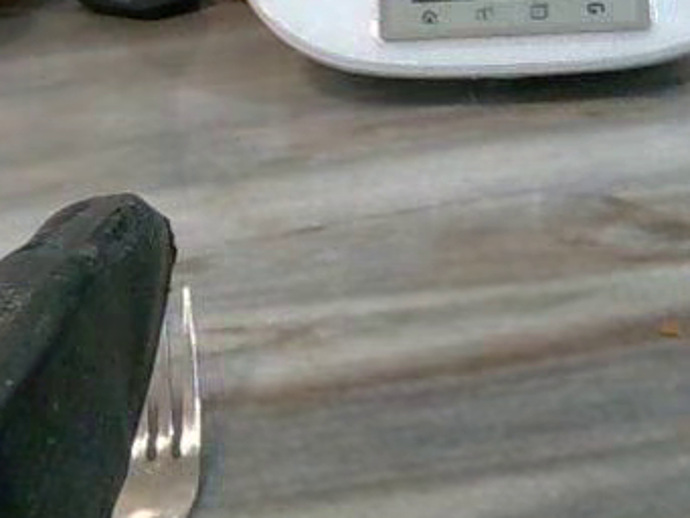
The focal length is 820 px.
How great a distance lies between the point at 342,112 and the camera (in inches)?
15.30

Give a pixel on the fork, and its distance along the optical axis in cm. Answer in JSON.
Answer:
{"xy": [142, 500], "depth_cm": 19.6}

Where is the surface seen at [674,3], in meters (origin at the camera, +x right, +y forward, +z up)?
(0.147, 0.358, 0.114)

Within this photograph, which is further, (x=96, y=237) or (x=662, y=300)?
(x=662, y=300)

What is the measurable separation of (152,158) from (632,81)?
0.230m

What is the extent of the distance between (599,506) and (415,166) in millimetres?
179

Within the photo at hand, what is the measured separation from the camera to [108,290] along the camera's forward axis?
3.16 inches

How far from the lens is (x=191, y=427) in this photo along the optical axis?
21.7cm

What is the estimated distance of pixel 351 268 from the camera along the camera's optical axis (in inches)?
10.80

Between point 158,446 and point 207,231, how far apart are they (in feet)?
0.357

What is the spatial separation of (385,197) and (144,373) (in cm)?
22.8

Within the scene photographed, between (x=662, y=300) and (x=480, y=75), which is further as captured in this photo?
(x=480, y=75)

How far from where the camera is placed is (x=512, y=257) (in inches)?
10.72

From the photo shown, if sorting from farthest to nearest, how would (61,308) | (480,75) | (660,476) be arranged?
1. (480,75)
2. (660,476)
3. (61,308)

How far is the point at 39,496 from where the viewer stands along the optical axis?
0.068 meters

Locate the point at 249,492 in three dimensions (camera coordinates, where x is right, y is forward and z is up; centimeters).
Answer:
(-2.2, 19.7, -5.4)

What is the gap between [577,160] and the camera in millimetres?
328

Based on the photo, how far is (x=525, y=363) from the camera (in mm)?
227
